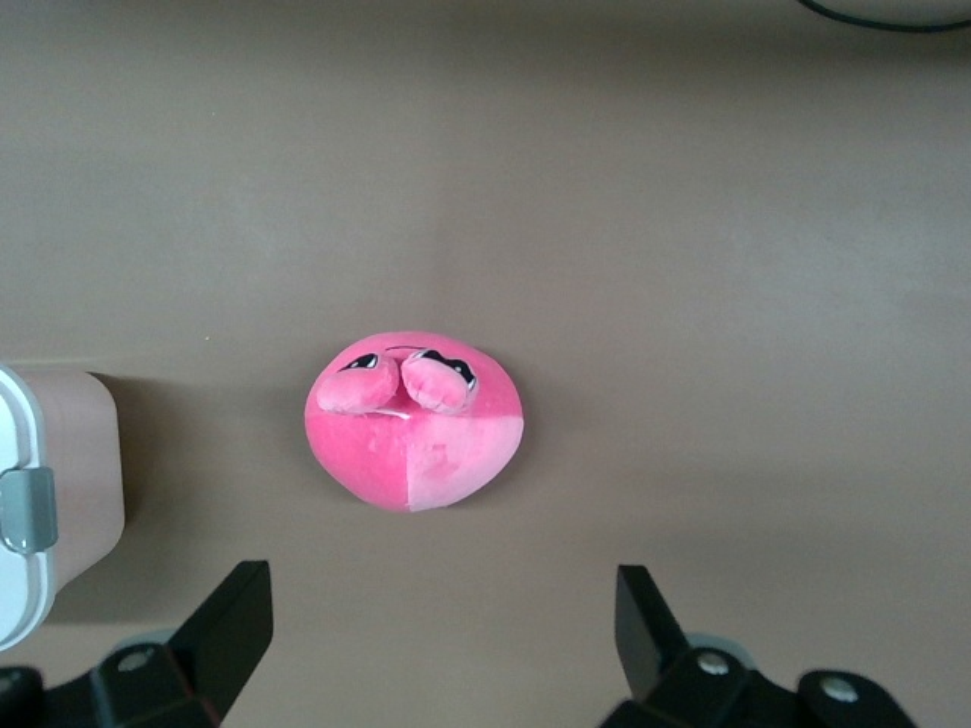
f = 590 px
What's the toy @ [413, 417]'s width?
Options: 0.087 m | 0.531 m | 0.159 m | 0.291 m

0.159 m

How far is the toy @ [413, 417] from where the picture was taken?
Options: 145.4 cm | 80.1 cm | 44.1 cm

44.1 cm

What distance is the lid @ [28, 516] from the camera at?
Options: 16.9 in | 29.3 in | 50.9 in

16.9 in

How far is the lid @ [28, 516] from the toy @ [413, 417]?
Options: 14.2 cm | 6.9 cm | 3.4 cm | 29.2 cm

29.2 cm

